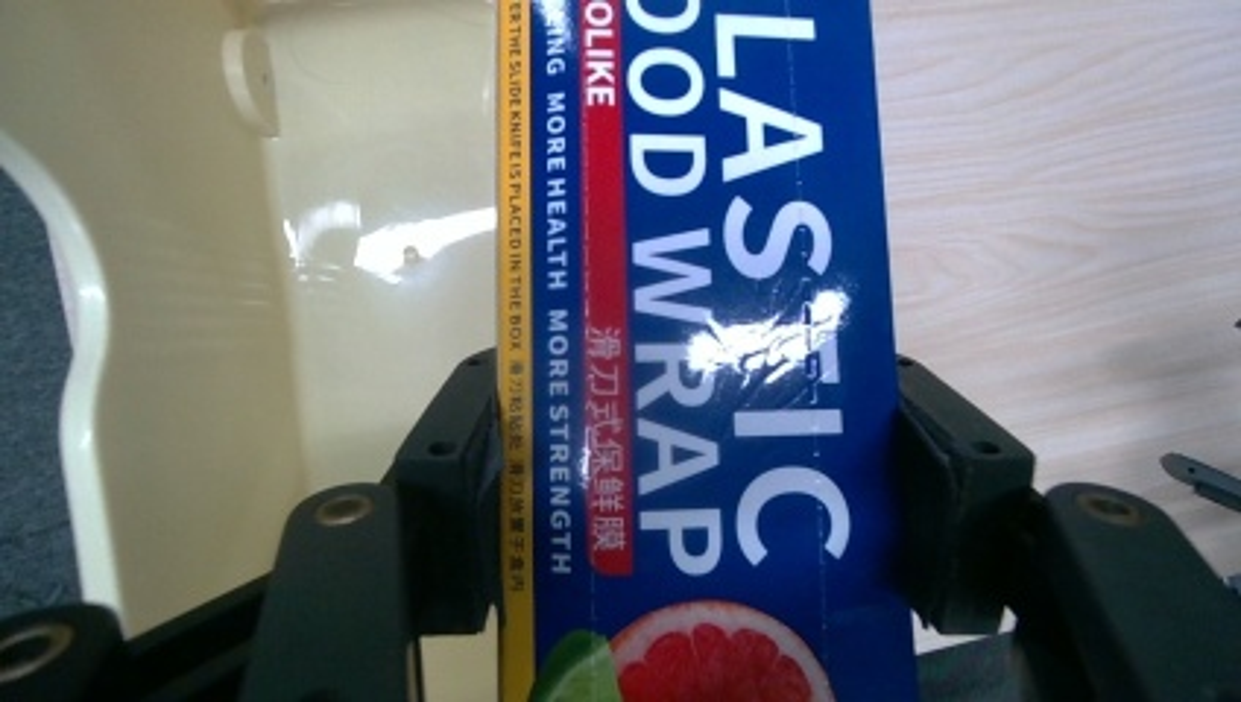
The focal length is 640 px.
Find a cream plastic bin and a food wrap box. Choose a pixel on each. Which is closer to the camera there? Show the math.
Cream plastic bin: at (247, 138), depth: about 31.5 cm
Food wrap box: at (700, 355), depth: about 8.7 cm
Comparison: 8.7 < 31.5
Closer: food wrap box
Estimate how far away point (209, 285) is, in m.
0.26
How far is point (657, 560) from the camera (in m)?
0.08
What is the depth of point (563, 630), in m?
0.08
